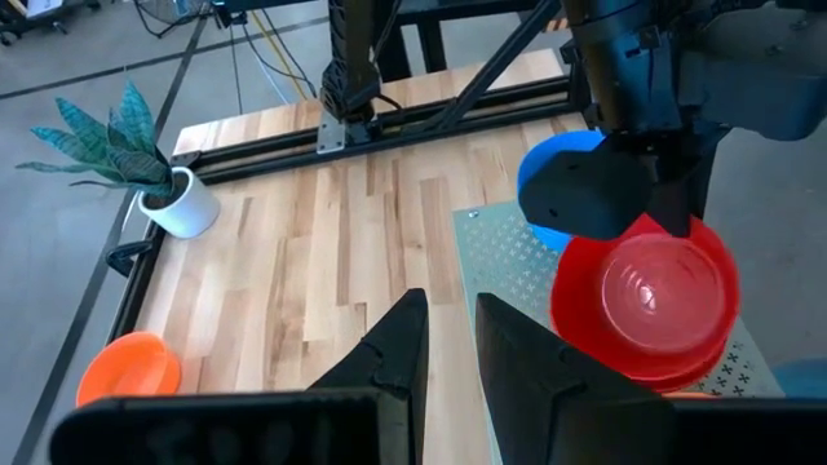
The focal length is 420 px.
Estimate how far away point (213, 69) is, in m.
2.719
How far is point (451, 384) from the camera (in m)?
0.486
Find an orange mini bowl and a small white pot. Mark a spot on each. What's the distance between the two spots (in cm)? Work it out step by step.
Orange mini bowl: pixel (133, 368), depth ≈ 57.0 cm
Small white pot: pixel (188, 215), depth ≈ 66.0 cm
Offset across the image ≈ 21.8 cm
Depth offset = 66.0 - 57.0 = 9.0 cm
Straight-line distance = √(offset across the image² + depth offset²) = √(21.8² + 9.0²) = 23.6 cm
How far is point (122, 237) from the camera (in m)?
2.026
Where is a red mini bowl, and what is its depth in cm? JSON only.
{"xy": [664, 366], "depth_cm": 28.2}
